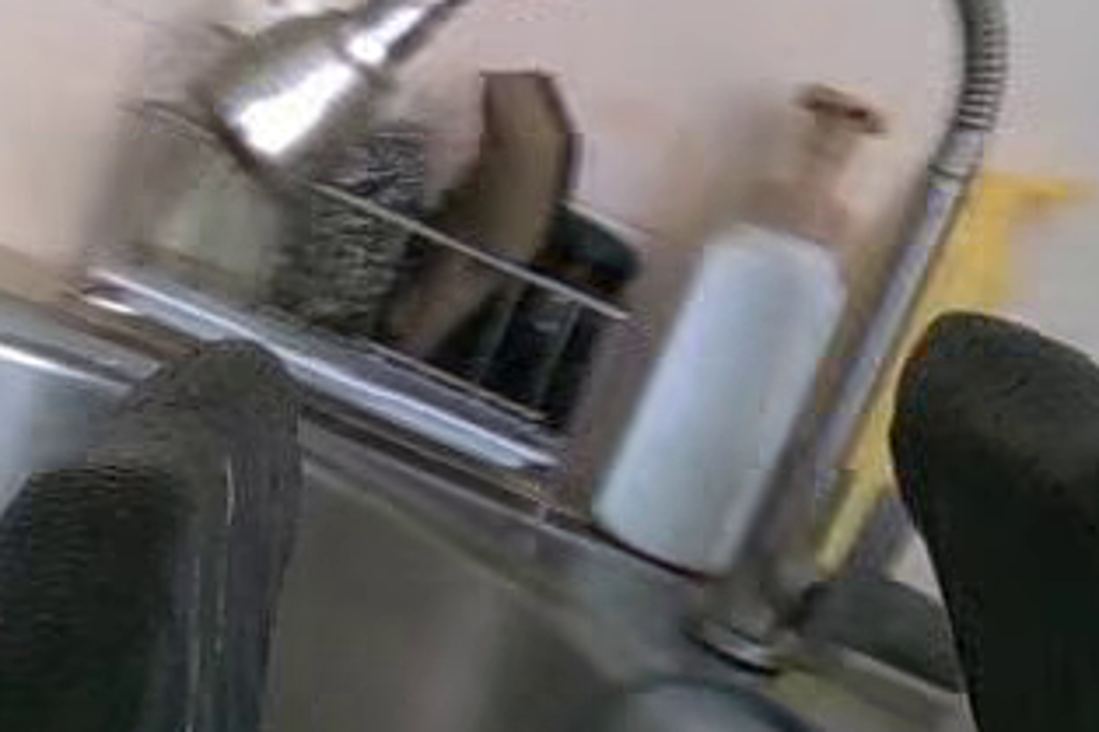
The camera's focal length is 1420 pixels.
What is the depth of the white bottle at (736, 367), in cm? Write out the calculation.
True size ≈ 19.2 cm
Edge pixels: (654, 556), (853, 100)
Size in pixels = √((853 - 654)² + (556 - 100)²) = 498 px
Distance = focal length · true size / size in pixels = 1420 · 19.2 / 498 = 54.7 cm
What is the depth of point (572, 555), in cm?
51.8
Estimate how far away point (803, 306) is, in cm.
53.7
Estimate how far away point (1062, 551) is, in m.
0.075
